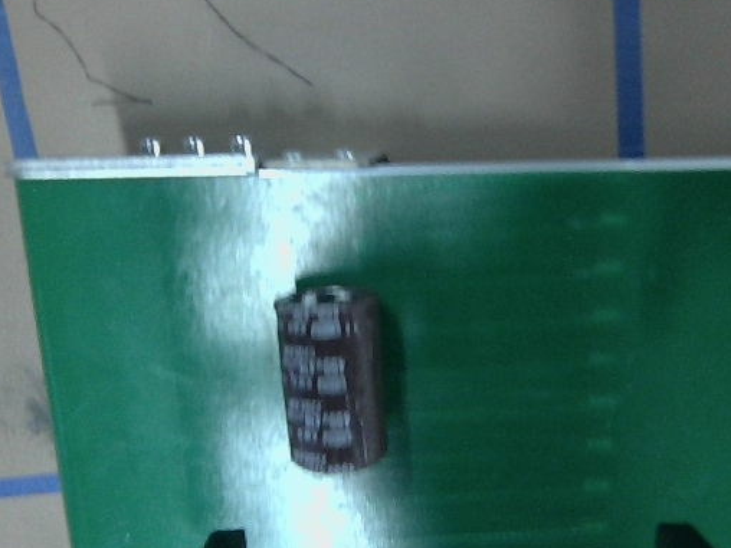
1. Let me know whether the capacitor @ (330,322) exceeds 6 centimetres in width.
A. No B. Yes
A. No
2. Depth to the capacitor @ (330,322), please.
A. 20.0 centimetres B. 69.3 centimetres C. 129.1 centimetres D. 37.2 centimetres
A. 20.0 centimetres
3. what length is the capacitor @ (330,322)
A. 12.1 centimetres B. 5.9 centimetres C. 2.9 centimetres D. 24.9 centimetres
B. 5.9 centimetres
